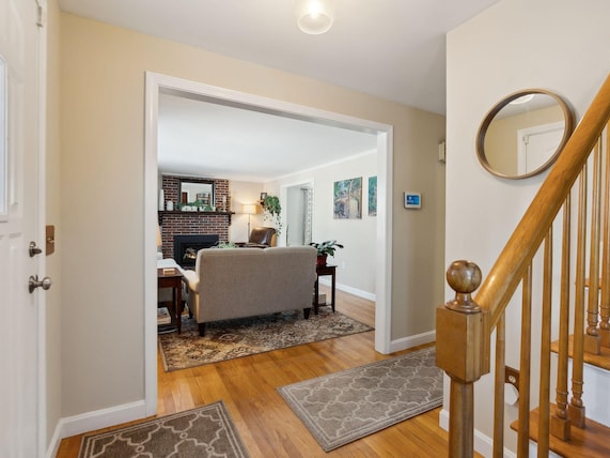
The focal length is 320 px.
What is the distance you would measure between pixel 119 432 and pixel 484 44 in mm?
2845

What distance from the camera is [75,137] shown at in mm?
1759

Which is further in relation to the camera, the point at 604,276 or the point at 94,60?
the point at 94,60

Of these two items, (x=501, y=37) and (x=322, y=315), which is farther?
(x=322, y=315)

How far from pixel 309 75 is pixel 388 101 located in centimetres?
80

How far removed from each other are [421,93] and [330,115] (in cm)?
80

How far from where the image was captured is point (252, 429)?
70.7 inches

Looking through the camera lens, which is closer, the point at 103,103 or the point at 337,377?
the point at 103,103

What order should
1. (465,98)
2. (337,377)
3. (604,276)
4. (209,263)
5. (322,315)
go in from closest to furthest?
1. (604,276)
2. (465,98)
3. (337,377)
4. (209,263)
5. (322,315)

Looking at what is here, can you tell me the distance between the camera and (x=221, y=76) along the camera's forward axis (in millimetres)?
2106

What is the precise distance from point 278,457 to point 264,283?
74.0 inches

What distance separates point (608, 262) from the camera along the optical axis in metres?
0.93

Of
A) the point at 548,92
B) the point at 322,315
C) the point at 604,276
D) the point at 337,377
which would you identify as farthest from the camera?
the point at 322,315

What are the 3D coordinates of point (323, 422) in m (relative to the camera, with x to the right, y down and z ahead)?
(0.11, 1.12, 1.84)

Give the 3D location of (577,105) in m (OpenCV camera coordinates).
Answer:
(1.12, -0.50, 1.26)

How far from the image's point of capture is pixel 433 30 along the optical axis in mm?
1787

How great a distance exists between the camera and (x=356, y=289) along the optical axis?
519cm

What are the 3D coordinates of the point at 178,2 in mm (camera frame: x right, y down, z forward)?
(-631, -1137, 1631)

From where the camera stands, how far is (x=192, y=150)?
16.4ft

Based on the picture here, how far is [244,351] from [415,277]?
5.52ft

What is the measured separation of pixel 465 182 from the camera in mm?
1701

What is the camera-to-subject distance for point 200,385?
2263 millimetres

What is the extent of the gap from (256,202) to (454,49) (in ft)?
22.1
